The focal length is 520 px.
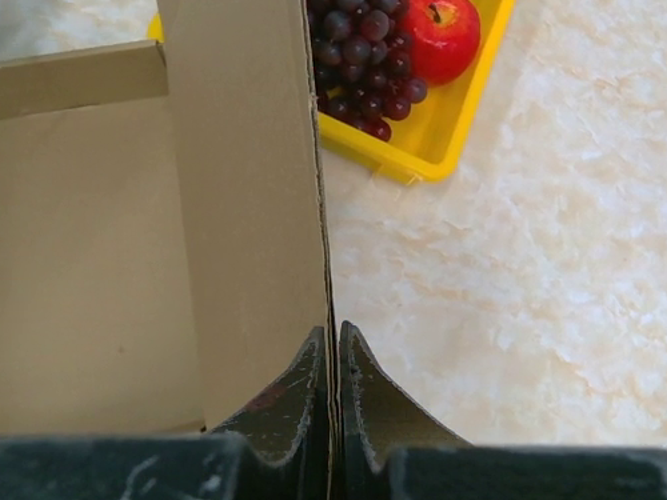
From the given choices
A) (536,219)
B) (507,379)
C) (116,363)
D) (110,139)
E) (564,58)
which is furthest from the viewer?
(564,58)

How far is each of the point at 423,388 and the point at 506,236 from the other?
15.4 centimetres

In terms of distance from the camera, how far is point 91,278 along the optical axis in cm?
37.3

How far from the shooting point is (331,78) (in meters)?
0.420

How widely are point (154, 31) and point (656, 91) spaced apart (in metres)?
0.484

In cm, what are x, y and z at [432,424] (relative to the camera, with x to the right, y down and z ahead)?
(1.5, 2.7, 8.0)

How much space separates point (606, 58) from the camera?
1.723 feet

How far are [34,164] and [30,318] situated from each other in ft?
0.368

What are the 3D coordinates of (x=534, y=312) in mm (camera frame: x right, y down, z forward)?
(174, 54, 446)

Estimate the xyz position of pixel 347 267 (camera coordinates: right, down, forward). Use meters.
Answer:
(0.012, 0.014, 0.428)

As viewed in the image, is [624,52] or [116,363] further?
[624,52]

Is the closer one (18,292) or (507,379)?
(18,292)

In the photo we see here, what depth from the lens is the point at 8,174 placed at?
0.388m

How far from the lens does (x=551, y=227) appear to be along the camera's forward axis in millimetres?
468

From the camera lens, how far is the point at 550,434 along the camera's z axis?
42.3 cm

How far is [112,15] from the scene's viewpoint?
44.7 cm

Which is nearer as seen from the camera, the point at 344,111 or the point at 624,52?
the point at 344,111

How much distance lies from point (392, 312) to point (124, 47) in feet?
0.910

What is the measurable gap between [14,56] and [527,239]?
45.3 cm

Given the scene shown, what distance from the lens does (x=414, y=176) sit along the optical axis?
43.4 cm

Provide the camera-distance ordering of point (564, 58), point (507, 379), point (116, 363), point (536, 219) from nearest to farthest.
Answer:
point (116, 363) < point (507, 379) < point (536, 219) < point (564, 58)

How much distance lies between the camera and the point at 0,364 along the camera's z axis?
36.2cm

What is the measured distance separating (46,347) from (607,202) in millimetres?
487
